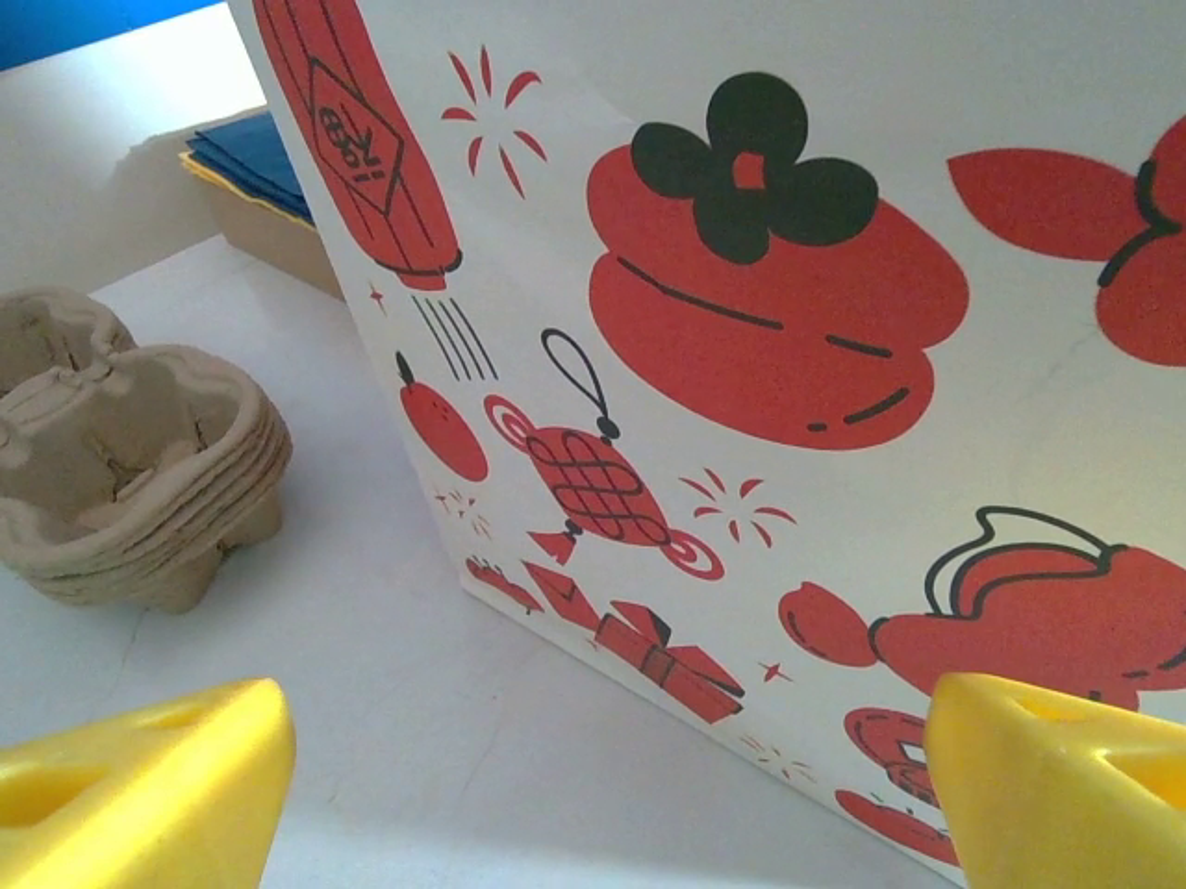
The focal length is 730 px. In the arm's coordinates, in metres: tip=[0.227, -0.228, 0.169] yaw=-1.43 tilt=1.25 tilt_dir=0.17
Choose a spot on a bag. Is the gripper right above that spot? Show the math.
Bag: pixel (771, 313)
Going straight down, the gripper lands: below the picture
Error right in the picture ~ 0.029 m
Error up in the picture ~ 0.054 m
Picture right, in the arm's axes = (cos(yaw), sin(yaw)) = (cos(-1.43), sin(-1.43)) = (0.140, -0.990)
Picture up, in the arm's axes = (-sin(yaw), cos(yaw)) = (0.990, 0.140)
Move = error right * picture right + error up * picture up = 0.029 * (0.140, -0.990) + 0.054 * (0.990, 0.140) = (0.058, -0.021) m
Target = tip + move = (0.227, -0.228) + (0.058, -0.021) = (0.285, -0.249) m
Length of the move = sqrt(0.058**2 + (-0.021)**2) = 0.062 m
Lined up (within 0.02 m)? 0.062 >= 0.02, so no
